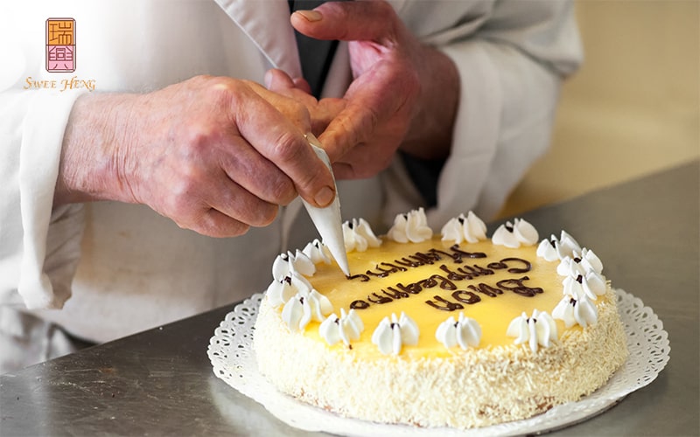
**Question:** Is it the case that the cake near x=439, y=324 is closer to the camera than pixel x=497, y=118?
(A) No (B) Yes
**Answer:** (B)

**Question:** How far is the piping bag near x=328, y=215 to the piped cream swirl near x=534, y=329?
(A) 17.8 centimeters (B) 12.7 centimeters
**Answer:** (A)

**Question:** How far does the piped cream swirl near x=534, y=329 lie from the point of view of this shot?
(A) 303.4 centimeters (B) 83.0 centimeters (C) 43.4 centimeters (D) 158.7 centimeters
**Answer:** (B)

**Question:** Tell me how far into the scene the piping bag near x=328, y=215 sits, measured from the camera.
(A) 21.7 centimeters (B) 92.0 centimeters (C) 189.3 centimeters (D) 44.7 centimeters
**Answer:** (B)

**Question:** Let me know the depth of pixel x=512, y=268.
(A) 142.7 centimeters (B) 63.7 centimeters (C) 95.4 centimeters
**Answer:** (C)

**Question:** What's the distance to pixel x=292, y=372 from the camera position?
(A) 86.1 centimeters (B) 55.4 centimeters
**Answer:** (A)

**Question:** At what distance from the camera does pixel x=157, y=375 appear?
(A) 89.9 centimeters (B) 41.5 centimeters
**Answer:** (A)

